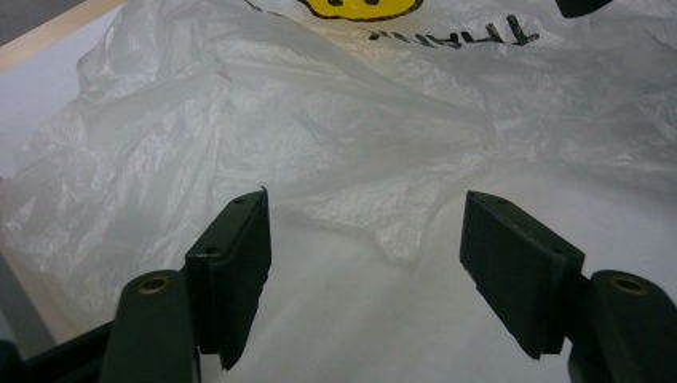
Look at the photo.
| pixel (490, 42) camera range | 26.5 centimetres |
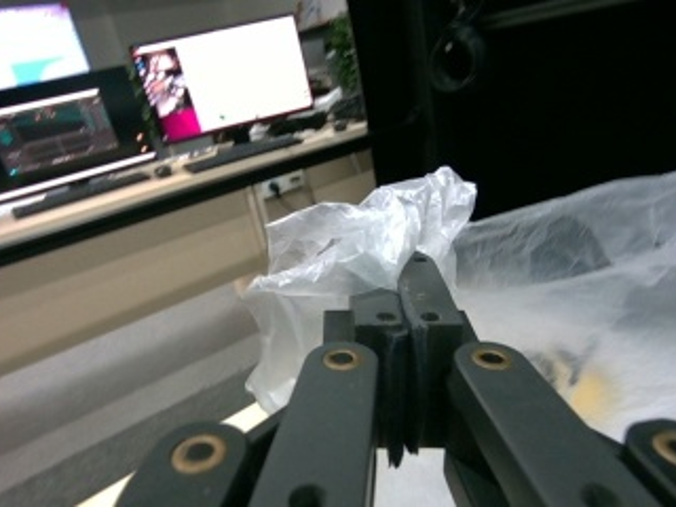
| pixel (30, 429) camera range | 170.0 centimetres |
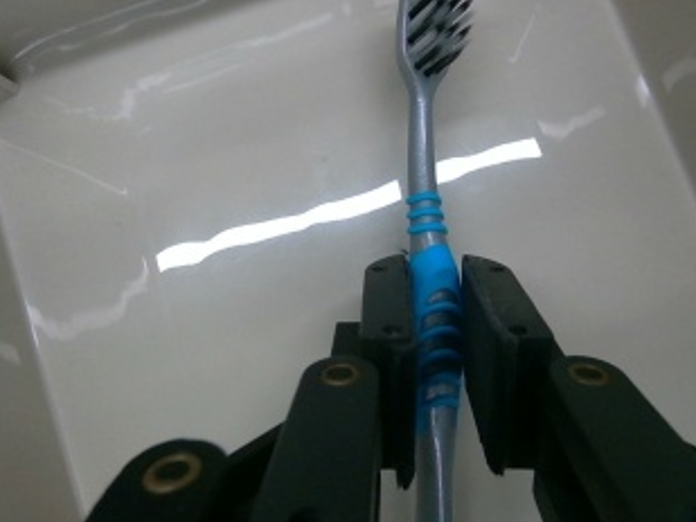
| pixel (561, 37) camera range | 12.7 centimetres |
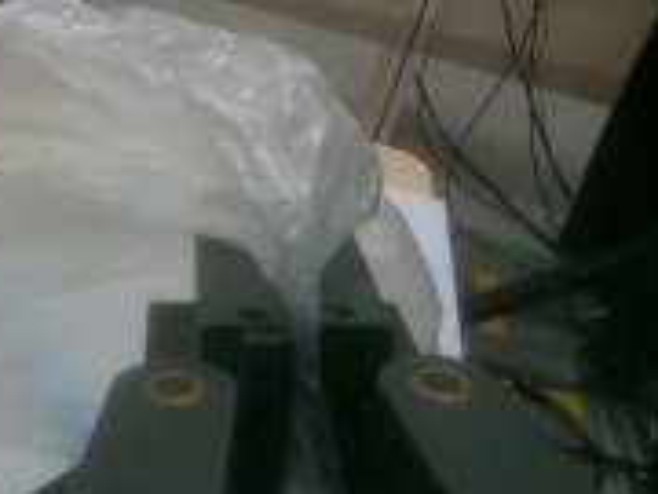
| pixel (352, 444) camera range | 8.3 centimetres |
